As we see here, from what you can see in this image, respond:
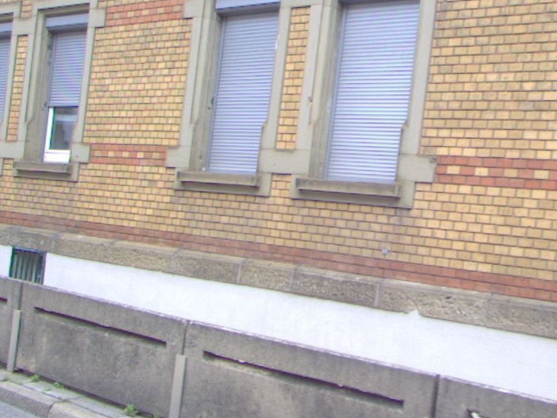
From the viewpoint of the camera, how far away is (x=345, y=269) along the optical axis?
21.7ft

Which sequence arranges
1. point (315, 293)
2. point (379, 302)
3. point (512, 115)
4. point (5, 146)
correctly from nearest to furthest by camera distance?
point (512, 115) → point (379, 302) → point (315, 293) → point (5, 146)

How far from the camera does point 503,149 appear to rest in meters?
5.70

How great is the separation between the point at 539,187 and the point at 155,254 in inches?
174

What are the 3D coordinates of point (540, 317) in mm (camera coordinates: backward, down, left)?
(-5237, 810, -2038)

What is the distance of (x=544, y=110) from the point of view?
18.1 ft

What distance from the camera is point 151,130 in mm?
8555

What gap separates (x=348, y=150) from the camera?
6.98 metres

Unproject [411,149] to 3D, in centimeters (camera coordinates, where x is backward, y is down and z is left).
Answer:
(-626, -51, -119)

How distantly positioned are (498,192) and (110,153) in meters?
5.05

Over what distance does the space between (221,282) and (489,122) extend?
3228 millimetres

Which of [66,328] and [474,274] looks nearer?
[474,274]

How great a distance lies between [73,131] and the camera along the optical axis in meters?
10.8

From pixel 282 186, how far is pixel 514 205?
2.47 m

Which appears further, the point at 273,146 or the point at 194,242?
the point at 194,242

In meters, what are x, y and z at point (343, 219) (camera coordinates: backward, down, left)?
(-6.67, 0.09, -0.62)

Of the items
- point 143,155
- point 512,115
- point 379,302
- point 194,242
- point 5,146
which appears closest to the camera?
point 512,115

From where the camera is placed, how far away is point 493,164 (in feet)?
18.8

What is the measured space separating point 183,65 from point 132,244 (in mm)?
2030

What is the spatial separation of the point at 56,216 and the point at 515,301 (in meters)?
6.25

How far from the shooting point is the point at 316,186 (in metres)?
6.78

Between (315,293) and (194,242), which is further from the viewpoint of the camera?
(194,242)

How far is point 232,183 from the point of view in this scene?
24.7 ft
